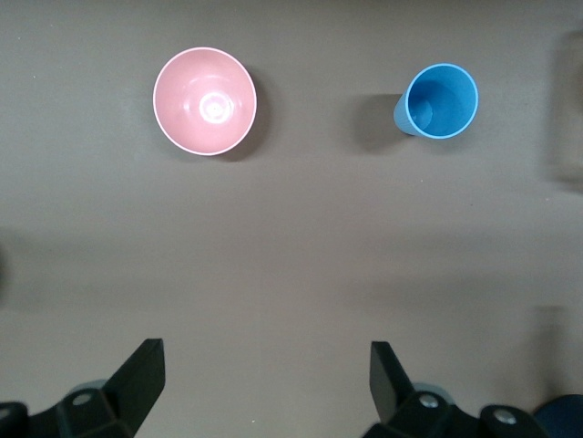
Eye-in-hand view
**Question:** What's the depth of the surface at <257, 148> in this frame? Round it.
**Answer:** 52 centimeters.

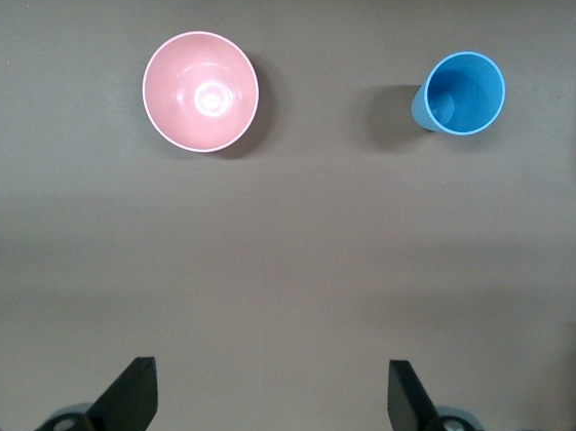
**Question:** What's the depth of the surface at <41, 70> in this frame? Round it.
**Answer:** 53 centimeters.

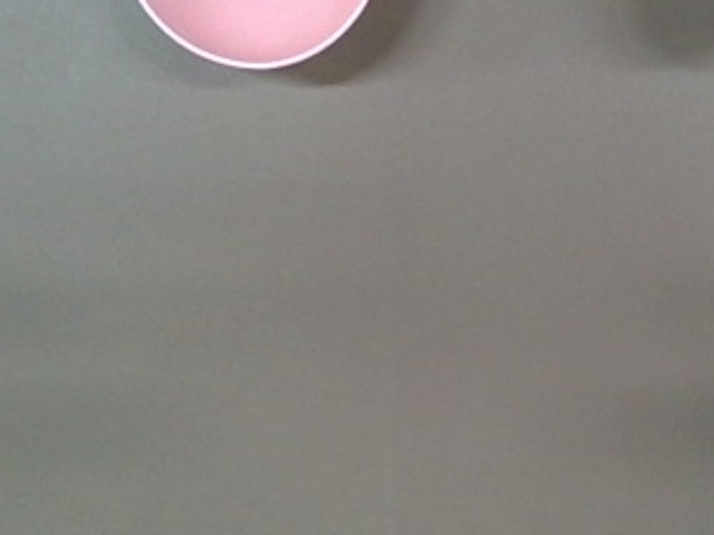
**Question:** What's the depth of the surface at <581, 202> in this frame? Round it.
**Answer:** 51 centimeters.

